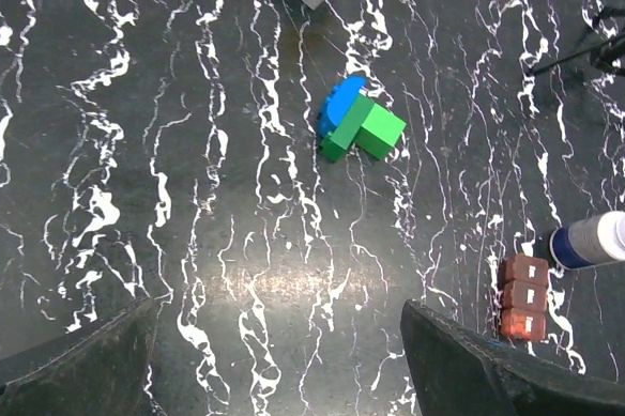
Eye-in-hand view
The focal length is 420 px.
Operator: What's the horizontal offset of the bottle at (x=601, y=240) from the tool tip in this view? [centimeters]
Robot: Right 31.2 centimeters
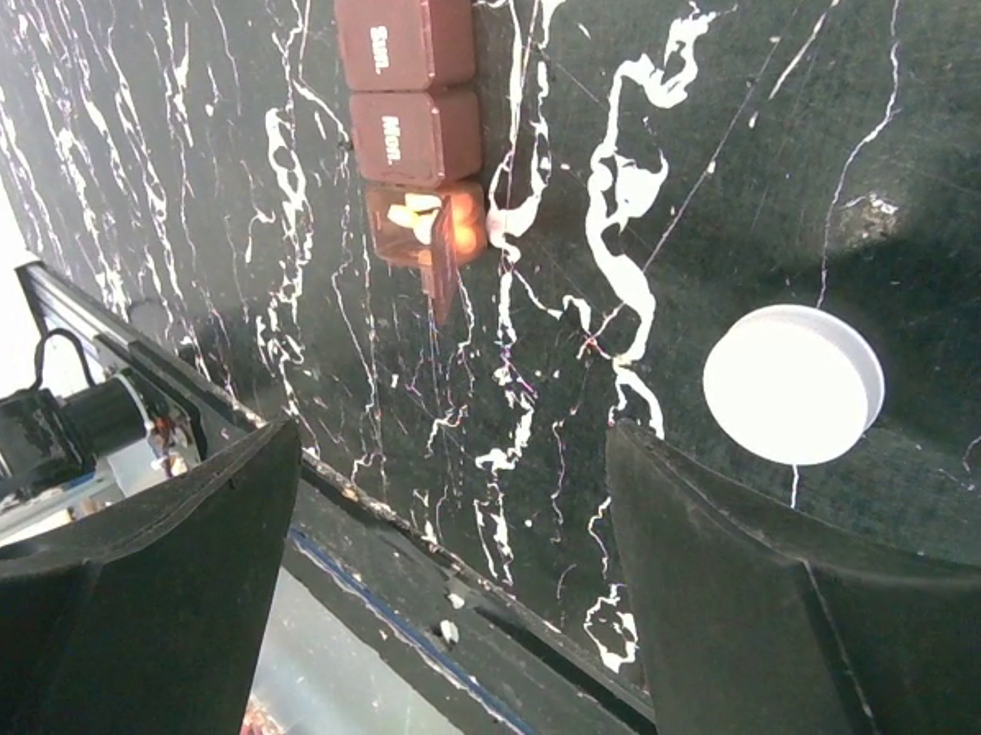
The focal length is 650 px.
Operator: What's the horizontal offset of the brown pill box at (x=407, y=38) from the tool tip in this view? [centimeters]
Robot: Left 1.3 centimeters
